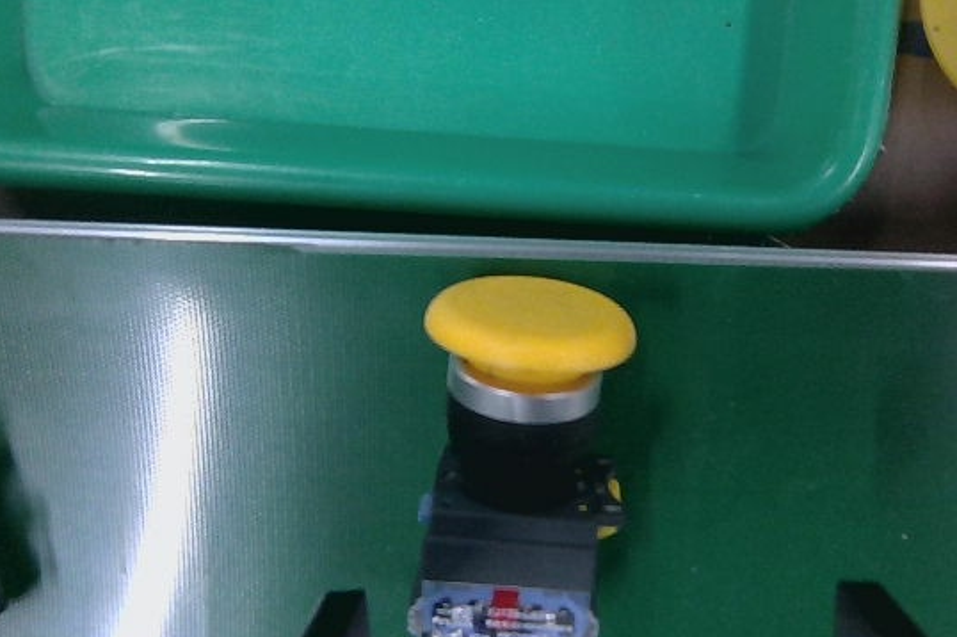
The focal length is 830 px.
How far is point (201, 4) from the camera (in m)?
0.225
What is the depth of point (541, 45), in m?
0.229
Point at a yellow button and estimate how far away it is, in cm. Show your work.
Position in the image: (529, 333)
Opposite edges: (429, 334), (634, 334)
Apparent size = 634 - 429 = 205 px
Physical size ~ 3.9 cm
Depth = focal length * physical size / apparent size = 830 * 3.9 / 205 = 15.8 cm
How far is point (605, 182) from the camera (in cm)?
21.5
